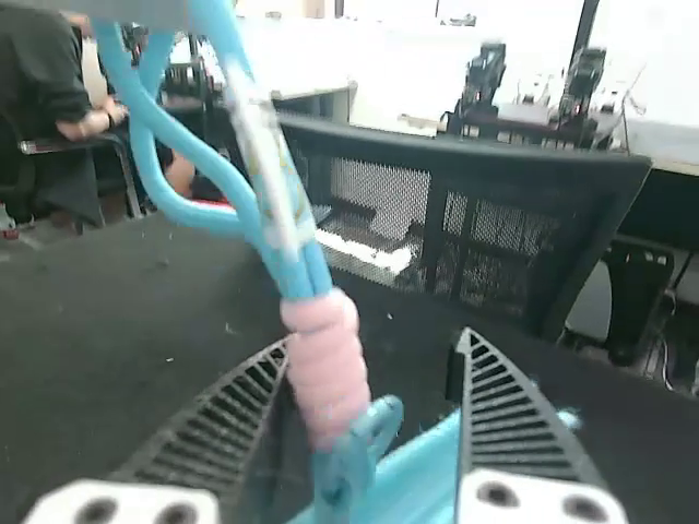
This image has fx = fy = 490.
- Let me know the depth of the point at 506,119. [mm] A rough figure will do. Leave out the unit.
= 1190
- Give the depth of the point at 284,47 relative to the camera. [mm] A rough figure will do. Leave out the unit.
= 2438
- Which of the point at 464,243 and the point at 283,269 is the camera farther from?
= point at 464,243
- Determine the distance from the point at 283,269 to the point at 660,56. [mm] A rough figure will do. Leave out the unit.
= 1767
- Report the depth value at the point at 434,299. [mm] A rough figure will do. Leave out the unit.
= 529
